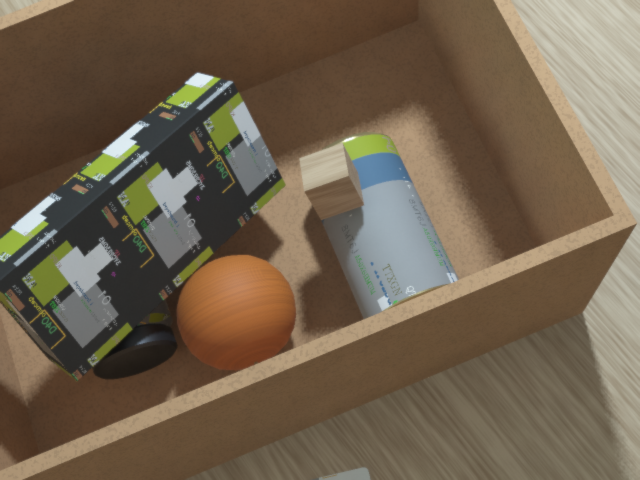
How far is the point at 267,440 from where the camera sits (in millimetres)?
602

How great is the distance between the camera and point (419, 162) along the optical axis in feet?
2.193

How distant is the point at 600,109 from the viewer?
67.1 centimetres

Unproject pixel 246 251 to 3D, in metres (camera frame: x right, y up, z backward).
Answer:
(-0.052, -0.008, -0.660)

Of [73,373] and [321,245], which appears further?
[321,245]

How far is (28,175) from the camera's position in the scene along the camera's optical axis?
2.276 feet

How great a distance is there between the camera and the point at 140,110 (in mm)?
673

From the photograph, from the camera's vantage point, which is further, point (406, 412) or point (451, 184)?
point (451, 184)

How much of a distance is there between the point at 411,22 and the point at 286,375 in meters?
0.344

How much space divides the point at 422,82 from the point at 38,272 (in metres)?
0.317

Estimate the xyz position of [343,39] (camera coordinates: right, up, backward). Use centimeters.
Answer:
(1.7, 14.8, -69.2)

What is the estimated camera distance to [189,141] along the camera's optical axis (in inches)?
22.24

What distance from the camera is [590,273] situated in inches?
20.68

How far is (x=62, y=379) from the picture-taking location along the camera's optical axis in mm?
642

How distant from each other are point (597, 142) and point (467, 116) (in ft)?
0.306

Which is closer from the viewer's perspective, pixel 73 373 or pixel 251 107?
pixel 73 373

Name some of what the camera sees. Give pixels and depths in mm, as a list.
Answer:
- can (386, 231): 583 mm
- cube (331, 181): 561 mm

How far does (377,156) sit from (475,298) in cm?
16.0
